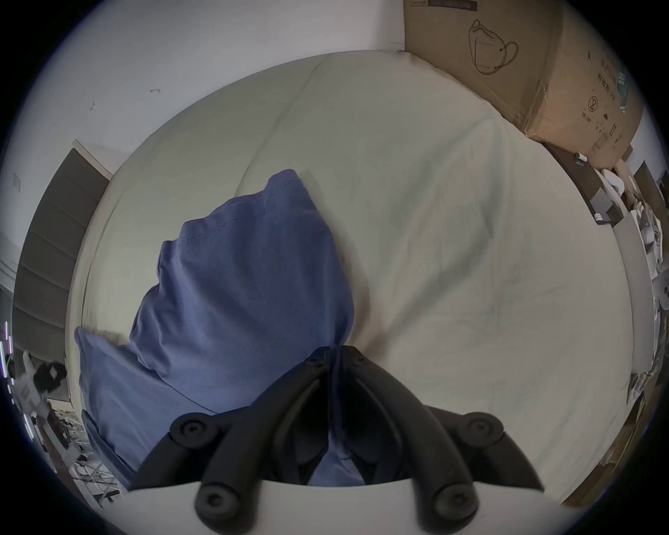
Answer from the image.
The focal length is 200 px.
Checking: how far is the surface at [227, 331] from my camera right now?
5.0 in

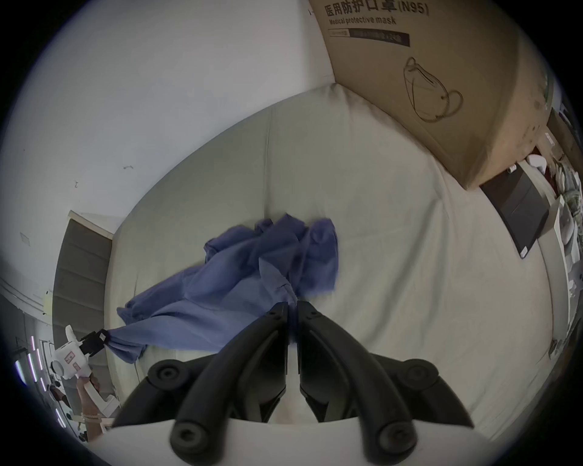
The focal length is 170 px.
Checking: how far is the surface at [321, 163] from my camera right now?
12.2 in

